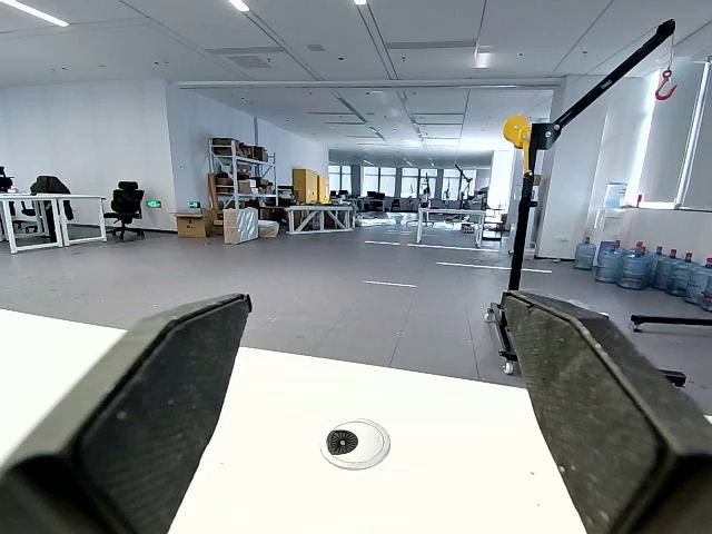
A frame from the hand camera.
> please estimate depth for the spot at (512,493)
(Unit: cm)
Its depth is about 24.7cm.
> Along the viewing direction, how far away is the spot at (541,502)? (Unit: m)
Somewhere near 0.240m.
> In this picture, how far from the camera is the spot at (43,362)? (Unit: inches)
It's 15.5in away.
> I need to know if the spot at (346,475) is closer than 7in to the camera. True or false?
false
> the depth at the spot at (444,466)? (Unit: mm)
It's roughly 269mm from the lens.
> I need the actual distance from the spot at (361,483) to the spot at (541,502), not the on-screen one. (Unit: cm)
approx 12.9cm
